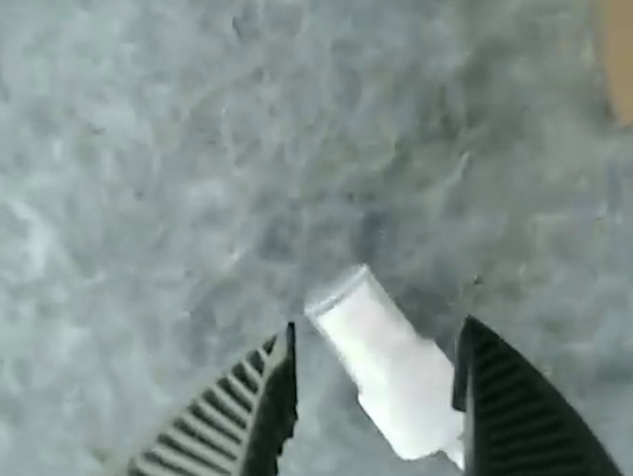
[request] Say whether the point at (184, 416) sits closer to the lens than the point at (175, 331) does. Return a boolean.
[reply] True
[request] In this picture, how far from the camera is the point at (477, 60)? Use centimeters.
[reply] 13.8
[request] Can you tell how far the point at (586, 48) is from the camera? Use centimeters.
[reply] 13.6
